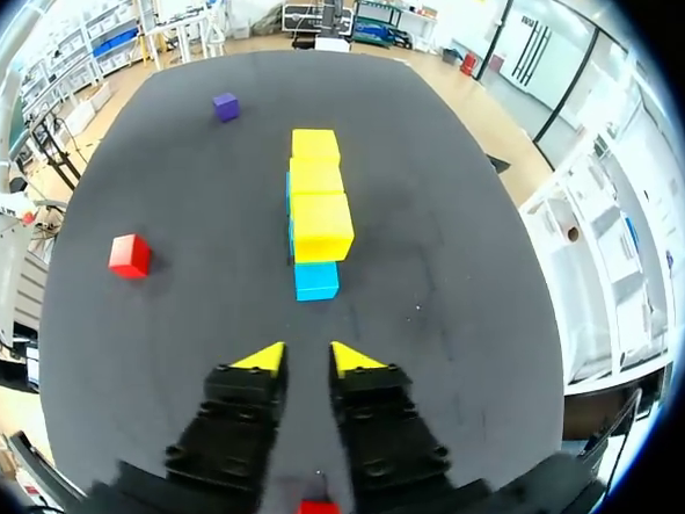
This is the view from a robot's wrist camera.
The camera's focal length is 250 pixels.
What's the as-the-crow-flies distance from the yellow cubes at pixel 320,188 to the blue cube at pixel 318,279?
6.8 centimetres

What is the distance between the camera and the surface at 442,190?
28.4 centimetres

Estimate how far from the lens the blue cube at pixel 318,279 is.
17.5 centimetres

Compare the depth of the yellow cubes at pixel 320,188 and the surface at 170,96. Which is farther?
the surface at 170,96

Between the surface at 493,124 and the surface at 308,207, what's closest to the camera?
the surface at 308,207

Range to the surface at 452,410?
17.6 centimetres

Would you say the surface at 373,323 lies more than 8.7 centimetres from where the camera is? (yes/no)
yes

